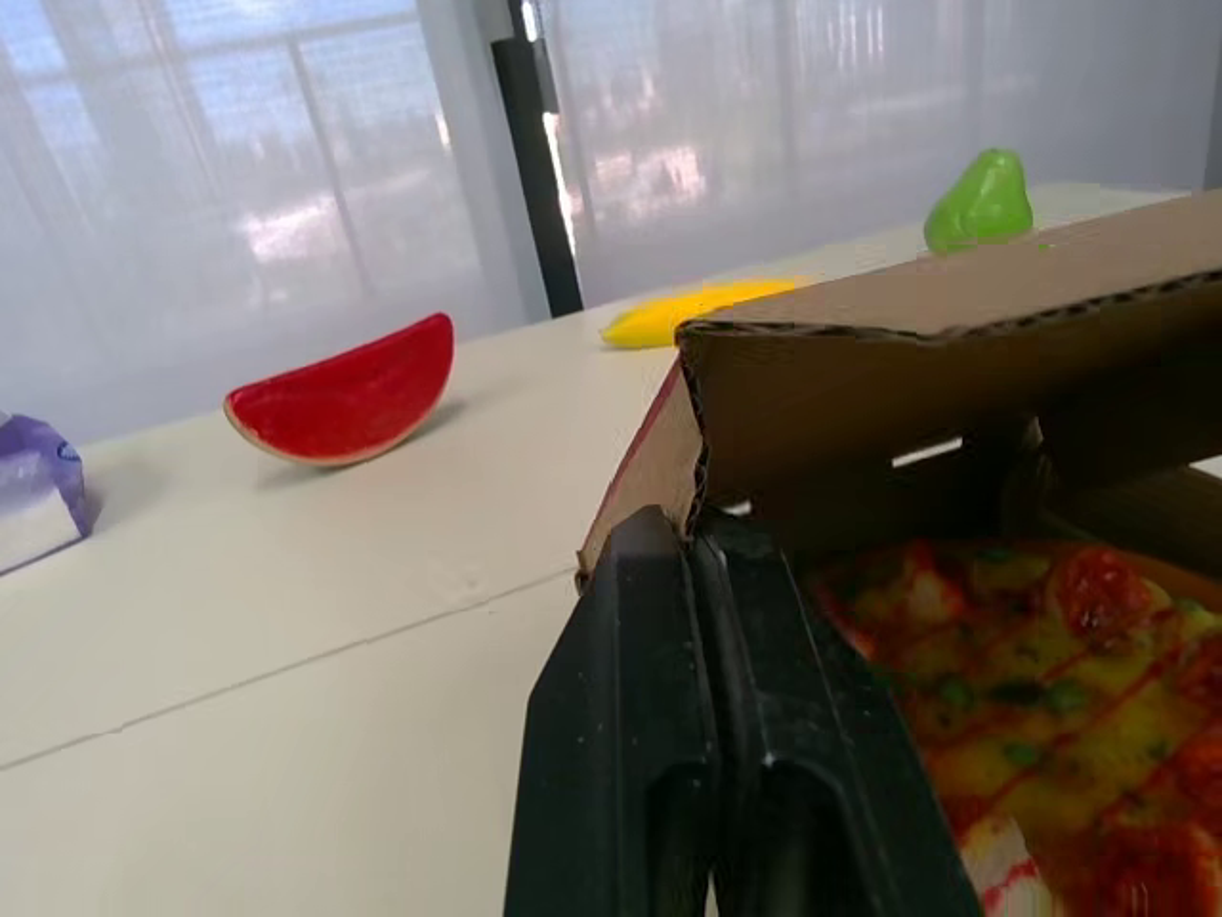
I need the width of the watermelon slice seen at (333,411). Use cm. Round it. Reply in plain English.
The watermelon slice seen at (333,411) has a width of 6 cm.
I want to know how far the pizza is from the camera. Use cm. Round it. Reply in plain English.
The pizza has a depth from the camera of 20 cm.
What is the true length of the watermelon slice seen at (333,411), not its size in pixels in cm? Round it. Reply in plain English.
At its longest, the watermelon slice seen at (333,411) measures roughly 12 cm.
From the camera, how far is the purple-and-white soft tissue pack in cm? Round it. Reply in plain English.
Measured from the camera, the purple-and-white soft tissue pack is 40 cm away.
